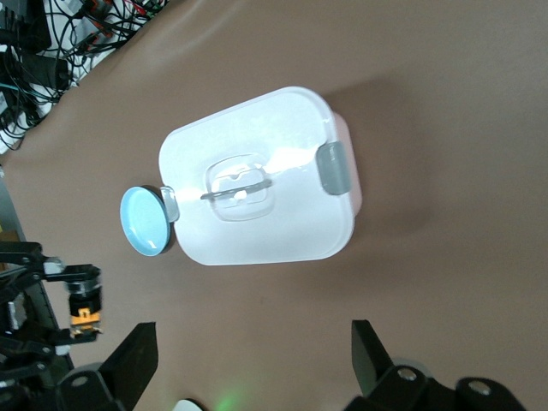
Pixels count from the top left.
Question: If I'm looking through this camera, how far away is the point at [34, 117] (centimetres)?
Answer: About 105 cm

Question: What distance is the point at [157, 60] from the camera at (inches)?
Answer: About 29 in

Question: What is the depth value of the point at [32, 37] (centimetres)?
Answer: About 95 cm

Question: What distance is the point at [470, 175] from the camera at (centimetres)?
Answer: About 48 cm

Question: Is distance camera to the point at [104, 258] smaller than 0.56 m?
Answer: No

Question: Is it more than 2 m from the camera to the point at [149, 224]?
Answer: No

